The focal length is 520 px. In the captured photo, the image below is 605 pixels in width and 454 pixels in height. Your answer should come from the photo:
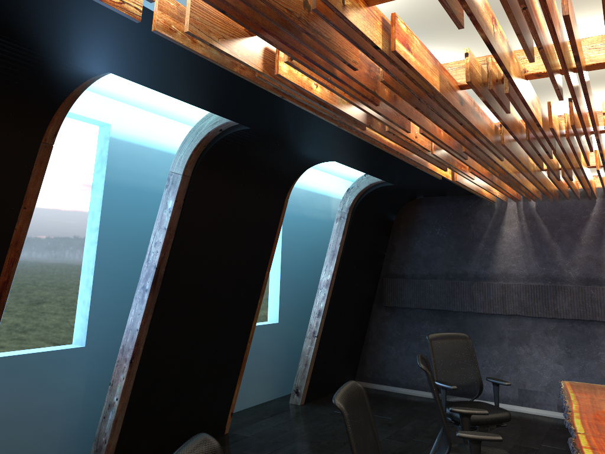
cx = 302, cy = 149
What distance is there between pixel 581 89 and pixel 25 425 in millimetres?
5801

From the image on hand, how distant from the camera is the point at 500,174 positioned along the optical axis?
5596mm

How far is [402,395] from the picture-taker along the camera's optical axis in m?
7.95

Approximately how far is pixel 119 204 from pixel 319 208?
425 cm

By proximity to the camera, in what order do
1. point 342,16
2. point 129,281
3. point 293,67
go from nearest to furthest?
1. point 342,16
2. point 293,67
3. point 129,281

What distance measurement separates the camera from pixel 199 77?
10.9 feet

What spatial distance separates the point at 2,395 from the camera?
433cm

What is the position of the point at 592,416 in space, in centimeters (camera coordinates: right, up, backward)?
(223, -205, -398)

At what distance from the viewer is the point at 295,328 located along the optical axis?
320 inches

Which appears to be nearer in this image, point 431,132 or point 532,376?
point 431,132

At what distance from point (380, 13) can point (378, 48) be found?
189mm

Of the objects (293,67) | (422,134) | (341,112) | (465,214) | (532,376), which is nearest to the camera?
(293,67)

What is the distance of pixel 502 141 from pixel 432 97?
141 cm

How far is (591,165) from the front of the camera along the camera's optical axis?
5909 millimetres

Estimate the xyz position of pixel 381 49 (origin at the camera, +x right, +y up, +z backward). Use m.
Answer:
(0.39, 0.49, -2.56)

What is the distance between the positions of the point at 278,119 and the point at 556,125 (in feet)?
7.17

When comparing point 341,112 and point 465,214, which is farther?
point 465,214

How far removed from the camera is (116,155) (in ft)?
18.2

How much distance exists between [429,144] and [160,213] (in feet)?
8.26

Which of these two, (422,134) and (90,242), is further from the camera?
(90,242)

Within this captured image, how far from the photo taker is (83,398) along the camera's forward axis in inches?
195

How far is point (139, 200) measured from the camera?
573 cm

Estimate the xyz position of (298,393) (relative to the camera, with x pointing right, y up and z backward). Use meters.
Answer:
(-0.05, -3.42, -7.24)
